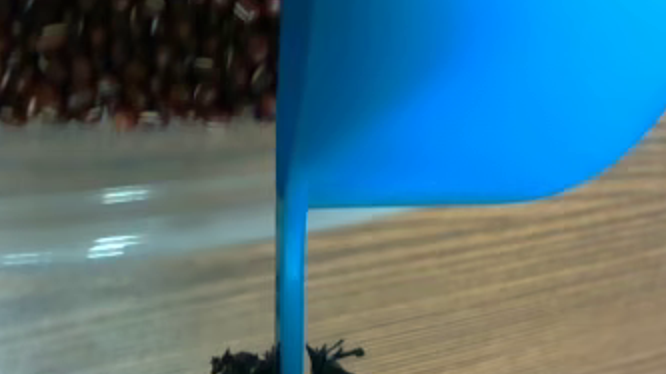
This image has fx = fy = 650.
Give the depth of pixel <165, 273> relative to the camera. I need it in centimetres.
Roughly 21.0 centimetres
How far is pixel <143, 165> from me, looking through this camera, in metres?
Roughly 0.192 metres
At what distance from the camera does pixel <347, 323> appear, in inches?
Roughly 9.9 inches
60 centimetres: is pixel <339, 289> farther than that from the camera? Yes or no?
No
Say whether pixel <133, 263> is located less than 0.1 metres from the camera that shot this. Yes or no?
No
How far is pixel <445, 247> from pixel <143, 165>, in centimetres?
Roughly 12.3 centimetres
